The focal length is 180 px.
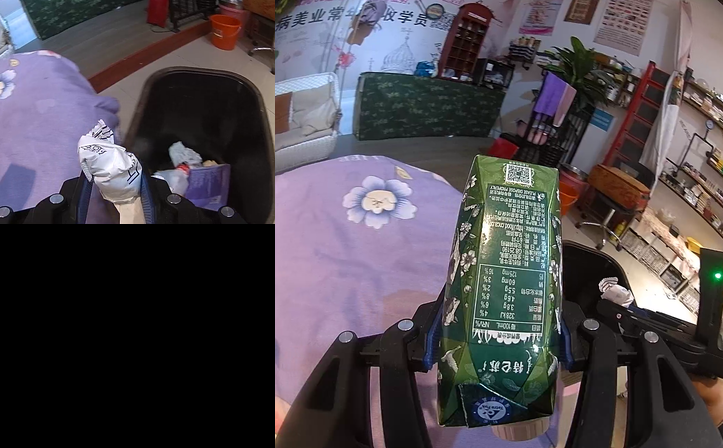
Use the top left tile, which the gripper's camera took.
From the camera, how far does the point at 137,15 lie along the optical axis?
1.97 m

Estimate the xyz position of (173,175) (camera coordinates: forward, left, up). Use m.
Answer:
(0.364, -0.079, -0.133)

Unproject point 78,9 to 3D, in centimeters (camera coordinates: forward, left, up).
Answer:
(203.8, 74.3, 138.2)

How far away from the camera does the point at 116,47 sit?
4.718 ft

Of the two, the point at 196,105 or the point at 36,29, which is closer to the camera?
the point at 196,105

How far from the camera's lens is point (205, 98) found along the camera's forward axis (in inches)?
13.98

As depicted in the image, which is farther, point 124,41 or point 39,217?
point 124,41

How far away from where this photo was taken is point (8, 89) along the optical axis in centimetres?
33.4

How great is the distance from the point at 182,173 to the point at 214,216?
0.32 meters

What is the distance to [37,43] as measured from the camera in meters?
2.03

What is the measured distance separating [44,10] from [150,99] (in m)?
2.28

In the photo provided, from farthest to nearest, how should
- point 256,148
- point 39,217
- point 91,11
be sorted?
point 91,11 → point 256,148 → point 39,217

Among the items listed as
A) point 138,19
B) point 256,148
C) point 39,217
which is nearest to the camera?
point 39,217

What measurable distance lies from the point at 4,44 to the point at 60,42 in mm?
732

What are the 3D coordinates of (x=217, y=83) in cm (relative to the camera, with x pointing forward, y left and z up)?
(32.4, -15.6, 5.6)

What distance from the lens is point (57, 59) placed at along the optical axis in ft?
1.26

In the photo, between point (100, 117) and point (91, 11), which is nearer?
point (100, 117)

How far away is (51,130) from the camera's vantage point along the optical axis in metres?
0.21

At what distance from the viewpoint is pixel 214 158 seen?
45.0 cm

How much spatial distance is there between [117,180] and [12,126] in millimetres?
226

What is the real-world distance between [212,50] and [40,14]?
6.617 ft

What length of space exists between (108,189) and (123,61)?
1261 millimetres

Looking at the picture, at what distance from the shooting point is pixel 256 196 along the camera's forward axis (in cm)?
18.9
